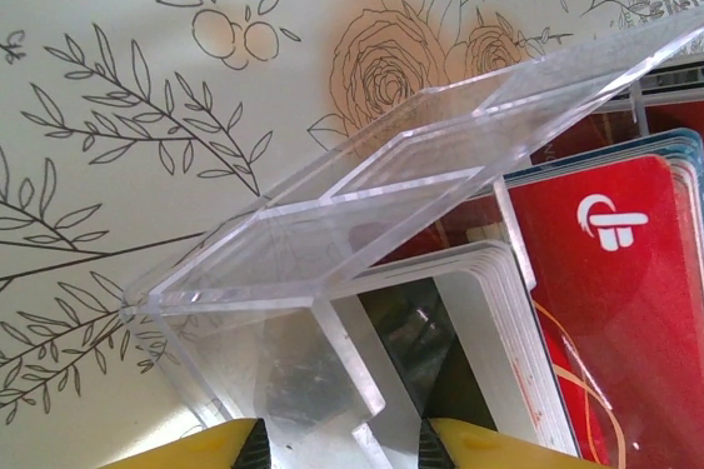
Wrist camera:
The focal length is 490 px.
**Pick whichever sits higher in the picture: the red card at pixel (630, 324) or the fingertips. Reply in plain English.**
The red card at pixel (630, 324) is higher in the picture.

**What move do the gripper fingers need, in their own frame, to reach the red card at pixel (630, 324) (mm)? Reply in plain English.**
To get to the red card at pixel (630, 324): 51 mm to the right, 24 mm up and 3 mm forward.

